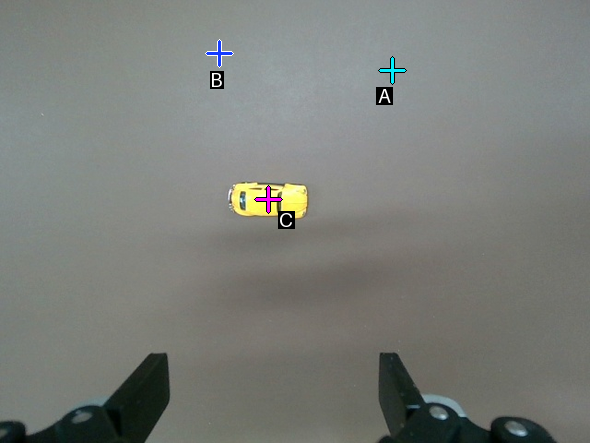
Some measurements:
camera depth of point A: 47.0cm
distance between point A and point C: 23.6cm
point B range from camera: 46.7cm
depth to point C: 47.7cm
